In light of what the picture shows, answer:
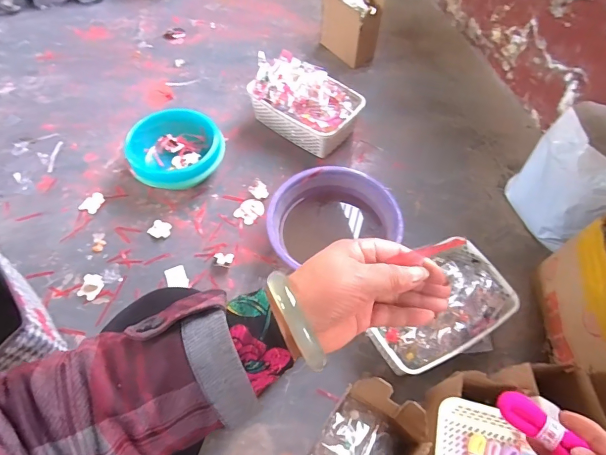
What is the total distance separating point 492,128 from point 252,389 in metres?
1.208

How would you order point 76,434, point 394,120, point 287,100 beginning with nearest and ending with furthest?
point 76,434 → point 287,100 → point 394,120

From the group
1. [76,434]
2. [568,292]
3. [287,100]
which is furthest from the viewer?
[287,100]

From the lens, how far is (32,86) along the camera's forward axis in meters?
1.202

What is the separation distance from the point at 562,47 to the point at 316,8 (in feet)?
2.702

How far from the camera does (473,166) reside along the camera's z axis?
3.583 ft

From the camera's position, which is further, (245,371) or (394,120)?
(394,120)

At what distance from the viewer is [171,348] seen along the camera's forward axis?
253mm

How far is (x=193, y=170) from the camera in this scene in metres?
0.977

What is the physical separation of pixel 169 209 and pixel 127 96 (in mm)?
456

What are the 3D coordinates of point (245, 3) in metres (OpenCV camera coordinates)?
(-0.219, -0.850, 1.483)

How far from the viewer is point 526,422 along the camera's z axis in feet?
0.896

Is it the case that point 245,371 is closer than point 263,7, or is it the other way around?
point 245,371

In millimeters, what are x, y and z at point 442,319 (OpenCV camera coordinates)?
(266, 176, 747)

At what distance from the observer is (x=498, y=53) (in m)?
1.282

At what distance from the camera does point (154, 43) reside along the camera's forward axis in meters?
1.340

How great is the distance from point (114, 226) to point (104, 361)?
0.769 meters

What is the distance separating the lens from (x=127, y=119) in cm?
115.3

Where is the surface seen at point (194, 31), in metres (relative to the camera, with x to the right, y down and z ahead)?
(-0.389, -0.702, 1.404)

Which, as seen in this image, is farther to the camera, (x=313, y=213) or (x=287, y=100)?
(x=287, y=100)

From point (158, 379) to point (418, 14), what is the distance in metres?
1.705

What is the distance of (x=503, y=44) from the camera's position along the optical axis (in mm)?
1255

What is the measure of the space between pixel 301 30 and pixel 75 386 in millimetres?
1397
